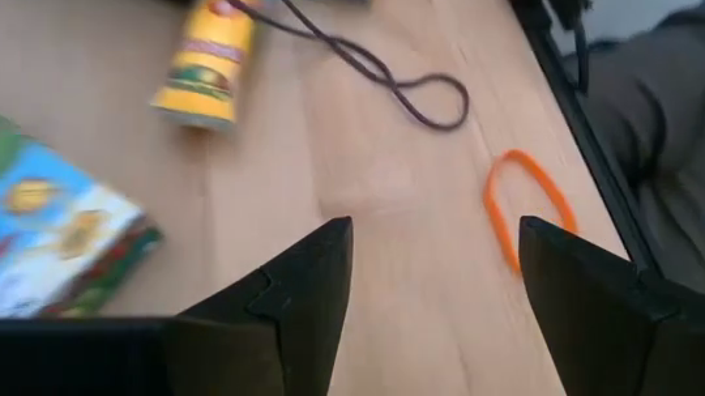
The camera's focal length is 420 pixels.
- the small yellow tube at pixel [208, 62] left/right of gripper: left
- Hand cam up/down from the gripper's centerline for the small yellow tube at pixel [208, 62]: up
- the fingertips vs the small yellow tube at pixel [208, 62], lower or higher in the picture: lower
